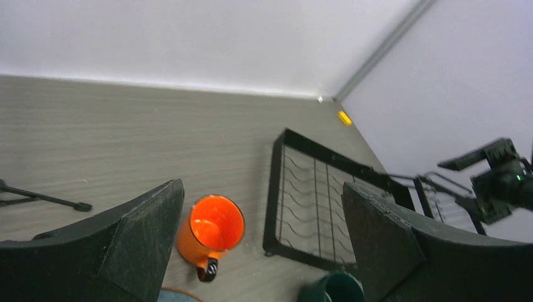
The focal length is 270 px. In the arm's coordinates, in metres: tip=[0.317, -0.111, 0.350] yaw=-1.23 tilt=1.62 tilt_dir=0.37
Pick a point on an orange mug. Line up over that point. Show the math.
Orange mug: pixel (212, 229)
Spot straight below the gripper: below the picture
Error right in the picture ≈ 0.060 m
Error up in the picture ≈ 0.138 m
Picture right, in the arm's axes = (cos(yaw), sin(yaw)) = (cos(-1.23), sin(-1.23)) = (0.334, -0.942)
Picture up, in the arm's axes = (-sin(yaw), cos(yaw)) = (0.942, 0.334)
Move = error right × picture right + error up × picture up = 0.060 × (0.334, -0.942) + 0.138 × (0.942, 0.334) = (0.150, -0.010) m
New position = tip + move = (0.317, -0.111) + (0.150, -0.010) = (0.467, -0.121) m
Length of the move = √(0.150² + (-0.010)²) = 0.150 m
Lined up to begin with (within 0.02 m)? 0.150 ≥ 0.02, so no
